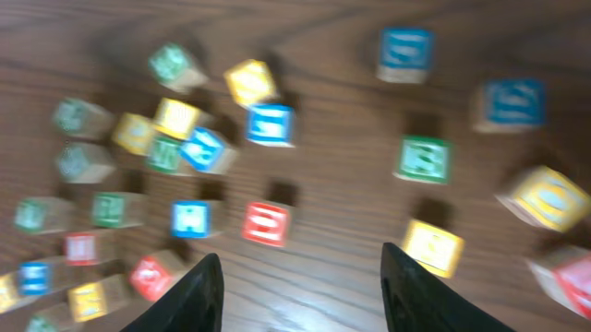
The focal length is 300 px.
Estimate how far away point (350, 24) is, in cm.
26.4
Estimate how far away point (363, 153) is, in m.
0.253
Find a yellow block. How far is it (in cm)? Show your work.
Location: (134, 133)
Endpoints: (127, 149), (143, 116)
Span in the image = √((143 - 127)² + (149 - 116)²) = 37 px
Real span ≈ 3.4 cm
Depth = focal length · real span / span in the image = 300 · 3.4 / 37 = 27.6 cm
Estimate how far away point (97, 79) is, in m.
0.327
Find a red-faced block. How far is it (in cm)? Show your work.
Location: (268, 221)
Endpoints: (246, 218), (288, 227)
Span in the image = √((288 - 246)² + (227 - 218)²) = 43 px
Real span ≈ 3.5 cm
Depth = focal length · real span / span in the image = 300 · 3.5 / 43 = 24.4 cm
